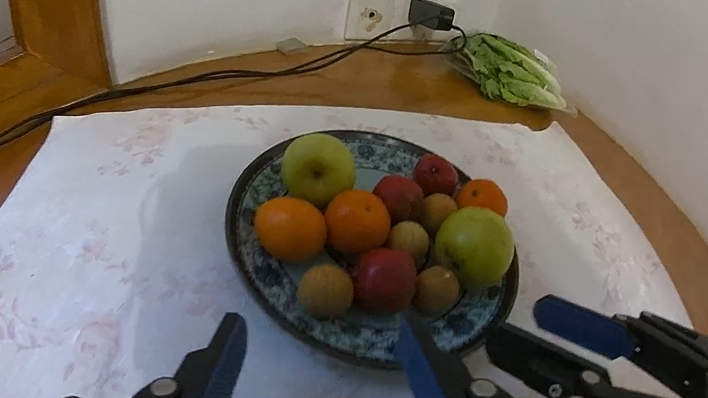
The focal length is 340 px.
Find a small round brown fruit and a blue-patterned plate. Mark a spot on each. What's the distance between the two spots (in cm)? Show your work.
Small round brown fruit: at (323, 289), depth: about 14.7 cm
Blue-patterned plate: at (357, 336), depth: about 15.2 cm
Offset across the image: about 2.8 cm
Depth offset = 15.2 - 14.7 = 0.5 cm
Straight-line distance = sqrt(offset across the image^2 + depth offset^2) = sqrt(2.8^2 + 0.5^2) = 2.8 cm
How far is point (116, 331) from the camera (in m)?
0.141
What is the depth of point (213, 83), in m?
0.329
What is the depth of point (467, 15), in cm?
53.0
